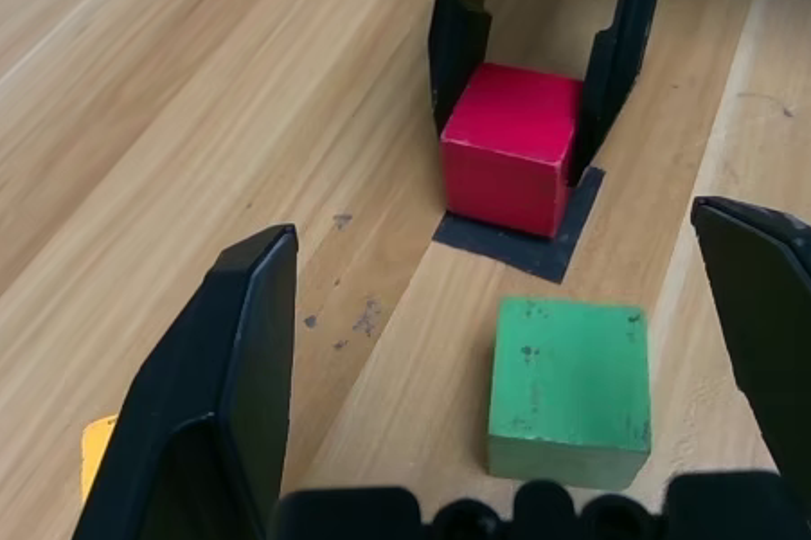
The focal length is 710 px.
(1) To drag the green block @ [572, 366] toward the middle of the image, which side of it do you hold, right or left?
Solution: Left.
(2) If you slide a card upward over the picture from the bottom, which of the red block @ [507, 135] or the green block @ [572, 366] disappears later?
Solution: The red block.
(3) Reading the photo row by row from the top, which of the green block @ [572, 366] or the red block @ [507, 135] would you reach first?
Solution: The red block.
